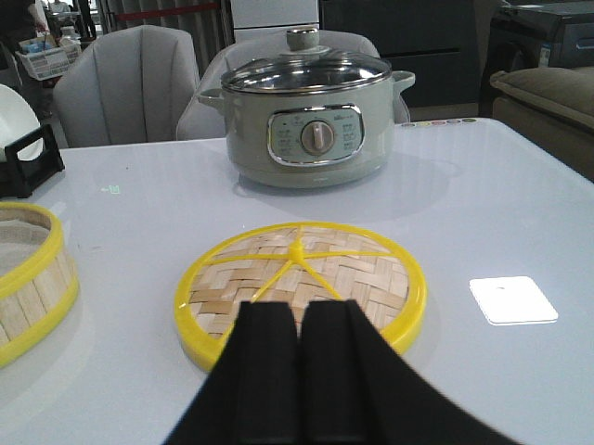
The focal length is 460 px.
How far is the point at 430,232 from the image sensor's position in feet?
1.661

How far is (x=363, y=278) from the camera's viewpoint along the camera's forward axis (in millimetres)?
385

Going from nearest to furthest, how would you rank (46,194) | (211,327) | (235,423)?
(235,423)
(211,327)
(46,194)

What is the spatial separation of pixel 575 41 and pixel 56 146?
1.666 meters

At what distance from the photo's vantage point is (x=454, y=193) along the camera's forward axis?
590mm

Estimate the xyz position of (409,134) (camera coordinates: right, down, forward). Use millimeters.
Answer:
(205, -137, 813)

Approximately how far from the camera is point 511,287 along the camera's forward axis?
16.12 inches

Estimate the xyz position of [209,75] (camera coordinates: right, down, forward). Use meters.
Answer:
(-0.185, -0.298, 1.002)

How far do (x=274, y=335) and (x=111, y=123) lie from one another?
5.238ft

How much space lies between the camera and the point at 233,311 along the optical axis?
0.364 metres

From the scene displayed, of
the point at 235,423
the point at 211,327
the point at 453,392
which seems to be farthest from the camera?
the point at 211,327

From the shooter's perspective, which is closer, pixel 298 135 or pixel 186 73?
pixel 298 135

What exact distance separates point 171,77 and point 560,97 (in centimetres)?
114.7

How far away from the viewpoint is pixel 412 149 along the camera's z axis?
745 mm

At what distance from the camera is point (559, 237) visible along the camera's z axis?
47.7 cm

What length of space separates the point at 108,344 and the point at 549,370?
13.38 inches

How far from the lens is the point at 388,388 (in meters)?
0.077

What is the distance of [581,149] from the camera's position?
119.3 cm

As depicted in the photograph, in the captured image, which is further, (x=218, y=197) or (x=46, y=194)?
(x=46, y=194)

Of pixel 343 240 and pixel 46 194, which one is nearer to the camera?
pixel 343 240

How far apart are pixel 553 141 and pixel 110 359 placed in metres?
1.337

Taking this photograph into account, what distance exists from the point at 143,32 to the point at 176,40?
5.84 inches

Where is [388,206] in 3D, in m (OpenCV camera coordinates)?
(0.118, -0.007, 0.571)
